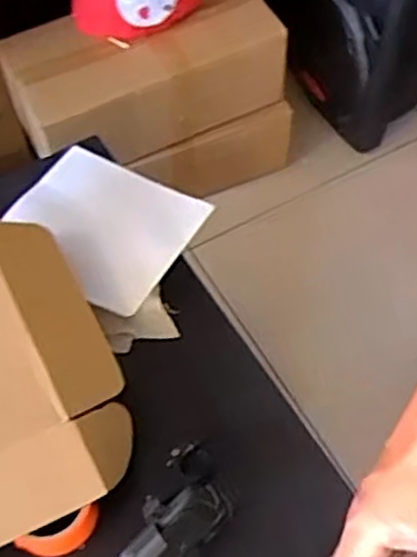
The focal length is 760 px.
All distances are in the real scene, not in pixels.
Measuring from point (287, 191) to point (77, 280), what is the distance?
77.5 cm

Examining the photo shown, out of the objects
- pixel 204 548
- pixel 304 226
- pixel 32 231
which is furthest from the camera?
pixel 304 226

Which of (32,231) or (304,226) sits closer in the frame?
(32,231)

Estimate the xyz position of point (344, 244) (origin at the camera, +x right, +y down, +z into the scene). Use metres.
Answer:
(0.275, -0.067, 1.565)

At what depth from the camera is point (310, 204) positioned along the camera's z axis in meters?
1.55

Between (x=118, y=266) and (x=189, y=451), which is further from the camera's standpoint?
(x=118, y=266)

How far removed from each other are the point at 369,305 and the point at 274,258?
233 millimetres

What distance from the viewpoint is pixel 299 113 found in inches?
60.89

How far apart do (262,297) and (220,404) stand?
70.9cm

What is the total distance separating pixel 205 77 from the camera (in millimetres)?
1342

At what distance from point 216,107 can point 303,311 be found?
43.4 centimetres

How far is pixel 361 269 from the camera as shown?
1.57 meters

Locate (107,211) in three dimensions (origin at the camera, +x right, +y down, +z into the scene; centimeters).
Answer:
(-12.0, -7.7, 91.4)

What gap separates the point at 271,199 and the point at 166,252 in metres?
0.69

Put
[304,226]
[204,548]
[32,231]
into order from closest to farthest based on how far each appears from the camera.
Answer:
[204,548] → [32,231] → [304,226]

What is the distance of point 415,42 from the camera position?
1411 mm

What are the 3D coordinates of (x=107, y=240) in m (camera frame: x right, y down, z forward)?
(-0.117, -0.042, 0.890)

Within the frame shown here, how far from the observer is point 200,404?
2.668ft

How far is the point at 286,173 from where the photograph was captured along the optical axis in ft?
5.08

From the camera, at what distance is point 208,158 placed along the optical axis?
144.8 cm

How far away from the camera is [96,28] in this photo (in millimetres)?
1307

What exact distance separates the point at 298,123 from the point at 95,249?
0.78 m

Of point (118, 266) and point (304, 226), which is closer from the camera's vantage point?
point (118, 266)
